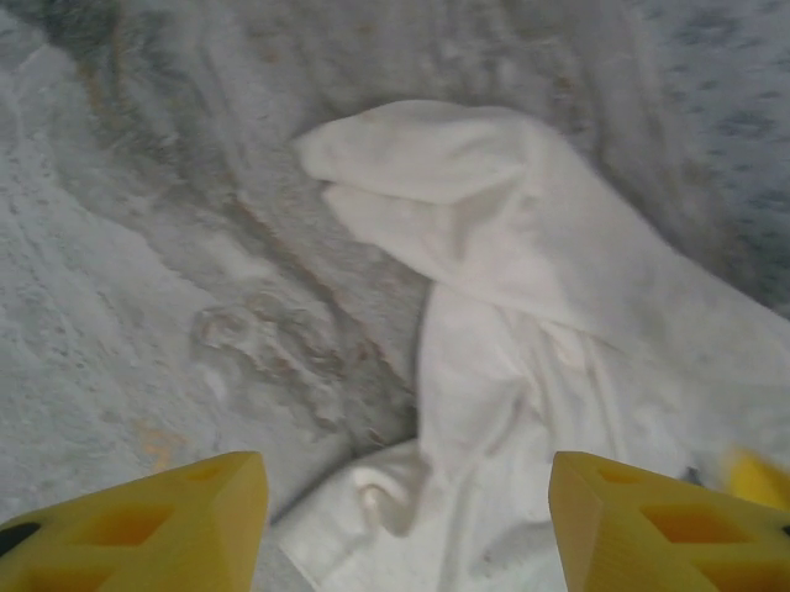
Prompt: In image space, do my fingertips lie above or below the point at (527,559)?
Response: In the image, the fingertips are above the point at (527,559).

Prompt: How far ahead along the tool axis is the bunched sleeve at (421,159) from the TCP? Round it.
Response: Measured along the approach axis, the fingertips are short of the bunched sleeve at (421,159) by 22 cm.

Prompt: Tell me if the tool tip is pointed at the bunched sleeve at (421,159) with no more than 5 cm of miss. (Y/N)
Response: Y

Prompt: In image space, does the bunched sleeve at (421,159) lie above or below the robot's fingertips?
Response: The bunched sleeve at (421,159) appears above the robot's fingertips in the picture.

